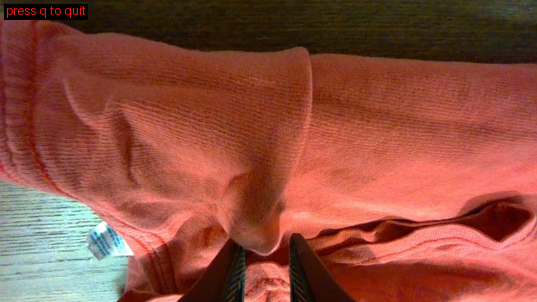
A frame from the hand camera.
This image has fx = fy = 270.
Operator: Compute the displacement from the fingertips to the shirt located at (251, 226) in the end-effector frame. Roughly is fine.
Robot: 4 mm left, then 15 mm up, then 6 mm back
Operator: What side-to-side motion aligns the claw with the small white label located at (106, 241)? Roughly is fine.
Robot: 67 mm left
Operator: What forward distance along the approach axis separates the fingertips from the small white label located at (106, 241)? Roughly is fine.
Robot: 14 mm
